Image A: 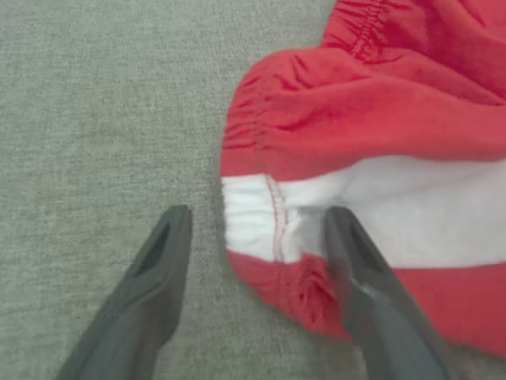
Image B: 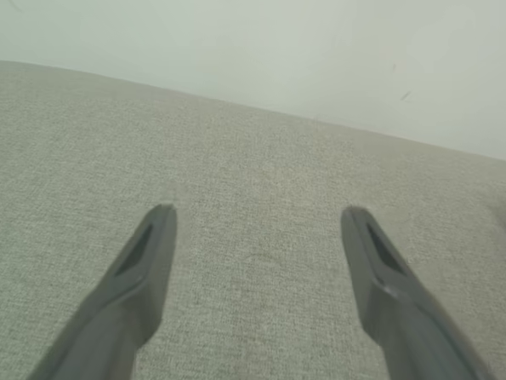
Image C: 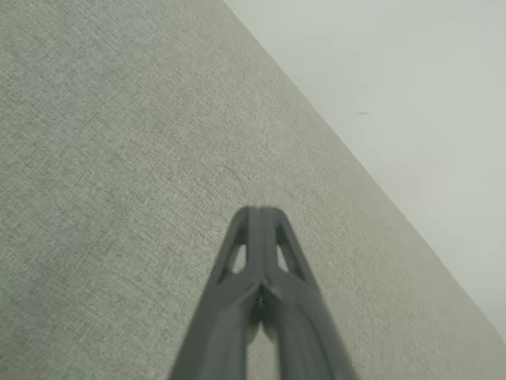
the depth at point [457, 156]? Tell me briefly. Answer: Roughly 69.2 cm.
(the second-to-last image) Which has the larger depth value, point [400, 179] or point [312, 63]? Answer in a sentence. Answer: Point [312, 63] is farther.
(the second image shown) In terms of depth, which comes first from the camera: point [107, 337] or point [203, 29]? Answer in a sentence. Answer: Point [107, 337] is the nearer one.
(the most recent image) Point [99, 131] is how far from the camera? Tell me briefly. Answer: Somewhere near 19.0 cm.
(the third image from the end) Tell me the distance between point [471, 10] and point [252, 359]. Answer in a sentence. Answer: It comes to 13.6 cm.
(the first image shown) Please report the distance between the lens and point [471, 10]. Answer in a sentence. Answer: I'd say 14.4 cm.
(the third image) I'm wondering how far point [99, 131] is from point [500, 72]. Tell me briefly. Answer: Somewhere around 60.9 cm.
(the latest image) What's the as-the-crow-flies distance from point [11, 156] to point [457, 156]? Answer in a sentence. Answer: The distance is about 68.9 cm.
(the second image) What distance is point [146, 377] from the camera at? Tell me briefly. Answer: Depth: 18.1 cm.
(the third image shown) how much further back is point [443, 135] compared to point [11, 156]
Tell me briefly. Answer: About 51.6 cm further away.
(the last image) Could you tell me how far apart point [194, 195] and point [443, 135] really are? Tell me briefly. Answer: Around 57.2 cm.
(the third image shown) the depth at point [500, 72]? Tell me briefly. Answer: Roughly 59.8 cm.
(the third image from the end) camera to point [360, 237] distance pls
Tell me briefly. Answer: 8.8 cm from the camera.
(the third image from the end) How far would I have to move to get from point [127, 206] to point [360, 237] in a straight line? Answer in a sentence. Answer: It's about 6.6 cm.
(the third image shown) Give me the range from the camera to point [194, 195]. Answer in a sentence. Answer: I'd say 21.8 cm.
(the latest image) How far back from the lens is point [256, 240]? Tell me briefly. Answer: Roughly 8.7 cm.
